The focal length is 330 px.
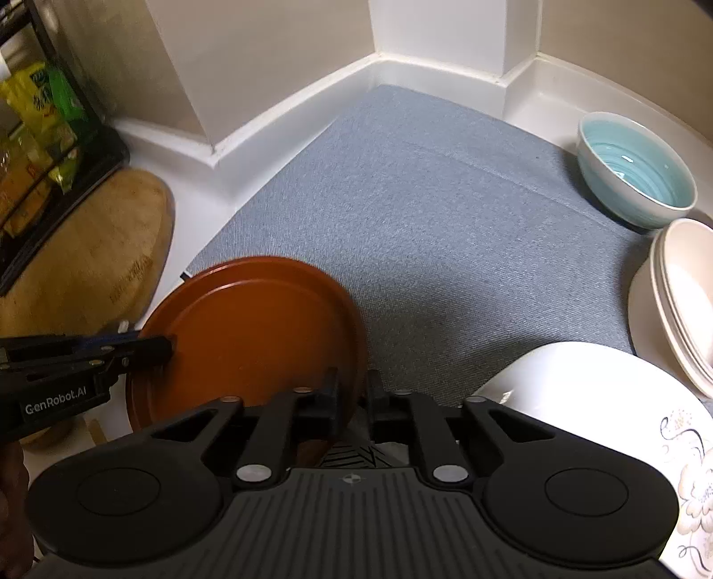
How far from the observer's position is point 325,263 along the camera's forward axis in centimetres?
21.9

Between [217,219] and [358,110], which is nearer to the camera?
[217,219]

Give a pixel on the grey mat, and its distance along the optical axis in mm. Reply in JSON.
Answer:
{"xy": [424, 223], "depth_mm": 226}

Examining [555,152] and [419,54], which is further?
[419,54]

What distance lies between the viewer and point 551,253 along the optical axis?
19.9cm

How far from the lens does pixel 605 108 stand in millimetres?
272

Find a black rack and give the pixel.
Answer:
(58,178)

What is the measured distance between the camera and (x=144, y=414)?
0.493 feet

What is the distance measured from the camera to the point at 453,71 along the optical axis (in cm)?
26.6

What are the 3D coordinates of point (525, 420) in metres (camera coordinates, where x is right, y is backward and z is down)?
(0.044, -0.073, 0.031)

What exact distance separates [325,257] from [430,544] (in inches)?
7.71

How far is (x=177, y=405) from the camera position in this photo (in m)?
0.161

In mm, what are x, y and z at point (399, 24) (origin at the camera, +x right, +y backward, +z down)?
(48, -255, -283)

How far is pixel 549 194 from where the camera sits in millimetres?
225

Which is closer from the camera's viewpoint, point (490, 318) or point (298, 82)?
point (490, 318)

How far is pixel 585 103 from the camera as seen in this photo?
289 millimetres

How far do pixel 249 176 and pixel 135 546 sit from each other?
0.277 m

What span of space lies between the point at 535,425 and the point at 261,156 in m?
0.275

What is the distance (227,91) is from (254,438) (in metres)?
0.252
